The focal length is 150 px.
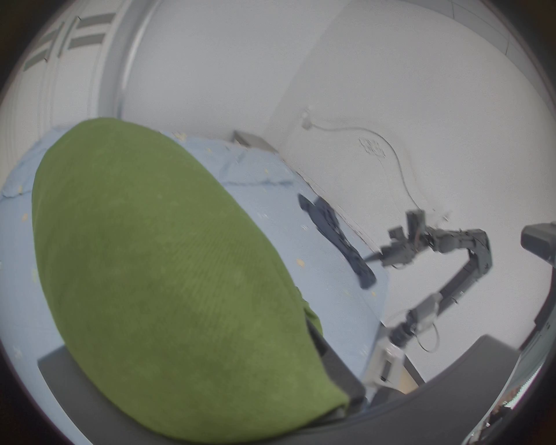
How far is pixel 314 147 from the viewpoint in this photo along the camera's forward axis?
4.038ft

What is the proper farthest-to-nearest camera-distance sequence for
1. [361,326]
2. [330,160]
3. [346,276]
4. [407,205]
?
[330,160] > [407,205] > [346,276] > [361,326]

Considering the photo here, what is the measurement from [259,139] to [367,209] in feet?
4.667

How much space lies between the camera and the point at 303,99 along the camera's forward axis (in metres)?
1.237

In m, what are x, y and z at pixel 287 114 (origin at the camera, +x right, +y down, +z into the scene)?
(0.115, -1.187, 1.434)

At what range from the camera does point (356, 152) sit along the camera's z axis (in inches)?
39.16

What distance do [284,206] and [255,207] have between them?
18.9 cm

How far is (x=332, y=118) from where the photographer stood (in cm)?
107.2

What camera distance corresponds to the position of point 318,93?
111.4 centimetres

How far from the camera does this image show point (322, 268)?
584mm

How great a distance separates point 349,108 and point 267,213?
111.7 cm

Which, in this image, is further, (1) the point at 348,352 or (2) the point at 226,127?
(2) the point at 226,127

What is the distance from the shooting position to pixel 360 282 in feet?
2.097

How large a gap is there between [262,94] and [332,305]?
1.932 m

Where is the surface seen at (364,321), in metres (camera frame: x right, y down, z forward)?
(0.336, 0.383, 0.466)

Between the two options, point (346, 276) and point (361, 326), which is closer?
point (361, 326)

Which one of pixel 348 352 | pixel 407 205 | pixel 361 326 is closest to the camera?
pixel 348 352

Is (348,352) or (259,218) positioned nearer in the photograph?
(348,352)

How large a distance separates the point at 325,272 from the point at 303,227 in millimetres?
249

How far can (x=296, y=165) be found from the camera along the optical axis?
4.564 feet

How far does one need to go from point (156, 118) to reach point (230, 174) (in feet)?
3.714

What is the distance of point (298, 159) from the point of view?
1.362m

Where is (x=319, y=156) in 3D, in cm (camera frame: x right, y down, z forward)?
(36.5, -58.0, 121.2)
